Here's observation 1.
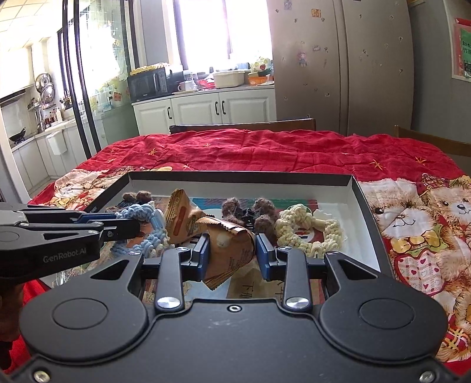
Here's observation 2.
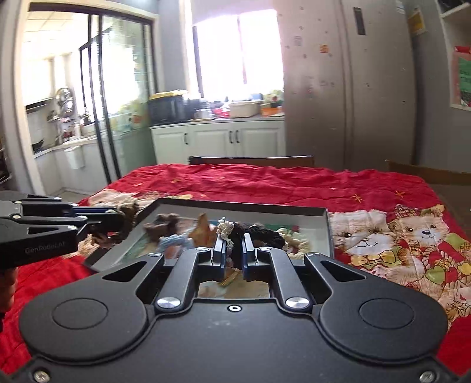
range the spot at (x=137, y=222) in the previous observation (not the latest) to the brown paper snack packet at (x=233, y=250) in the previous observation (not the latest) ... 0.11 m
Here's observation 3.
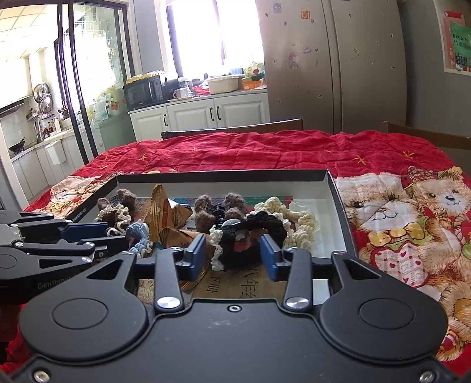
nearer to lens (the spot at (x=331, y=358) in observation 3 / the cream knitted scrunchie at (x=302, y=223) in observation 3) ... The spot at (x=331, y=358) in observation 3
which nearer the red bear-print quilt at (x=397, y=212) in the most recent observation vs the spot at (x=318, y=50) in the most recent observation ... The red bear-print quilt at (x=397, y=212) in the most recent observation
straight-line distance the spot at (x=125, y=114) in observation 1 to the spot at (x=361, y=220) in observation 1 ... 2.29 m
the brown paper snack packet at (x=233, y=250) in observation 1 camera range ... 0.12 m
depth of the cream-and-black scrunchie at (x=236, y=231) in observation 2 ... 0.14 m
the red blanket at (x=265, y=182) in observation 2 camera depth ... 0.52 m
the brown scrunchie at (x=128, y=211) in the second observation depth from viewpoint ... 0.21 m
